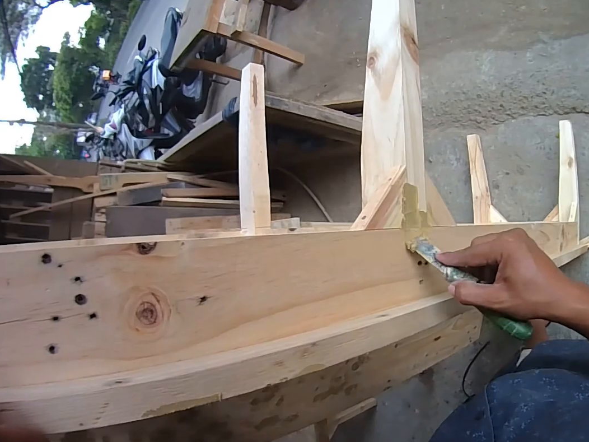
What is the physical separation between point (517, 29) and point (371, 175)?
1316 millimetres

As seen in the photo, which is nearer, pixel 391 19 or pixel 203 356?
pixel 203 356

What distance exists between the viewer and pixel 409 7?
1.228 feet

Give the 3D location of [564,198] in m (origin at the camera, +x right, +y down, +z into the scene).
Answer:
(0.884, -0.090, 0.903)

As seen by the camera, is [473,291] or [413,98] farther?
[413,98]

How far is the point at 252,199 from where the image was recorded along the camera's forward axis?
66.3 centimetres

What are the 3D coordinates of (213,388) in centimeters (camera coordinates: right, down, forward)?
(-5.7, 10.4, 20.1)

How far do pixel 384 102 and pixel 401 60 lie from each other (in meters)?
0.055

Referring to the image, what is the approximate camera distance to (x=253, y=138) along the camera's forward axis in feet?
2.199

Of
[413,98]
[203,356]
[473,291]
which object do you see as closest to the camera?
[203,356]

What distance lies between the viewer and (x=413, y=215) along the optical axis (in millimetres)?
361

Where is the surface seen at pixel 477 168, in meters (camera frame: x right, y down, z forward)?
(0.695, -0.215, 1.204)

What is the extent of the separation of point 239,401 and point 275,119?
896 mm

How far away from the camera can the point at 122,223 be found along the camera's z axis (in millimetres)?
1841

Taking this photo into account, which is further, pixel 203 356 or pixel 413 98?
pixel 413 98

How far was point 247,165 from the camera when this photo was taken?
67.8cm

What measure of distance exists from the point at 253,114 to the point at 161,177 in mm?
1531

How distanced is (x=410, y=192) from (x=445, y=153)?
3.767 ft

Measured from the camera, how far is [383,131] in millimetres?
384

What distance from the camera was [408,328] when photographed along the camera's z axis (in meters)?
0.309

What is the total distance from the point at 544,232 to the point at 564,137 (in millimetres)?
535

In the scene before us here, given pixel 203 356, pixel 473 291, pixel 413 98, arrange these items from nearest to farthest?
1. pixel 203 356
2. pixel 473 291
3. pixel 413 98

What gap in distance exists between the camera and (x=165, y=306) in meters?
0.213
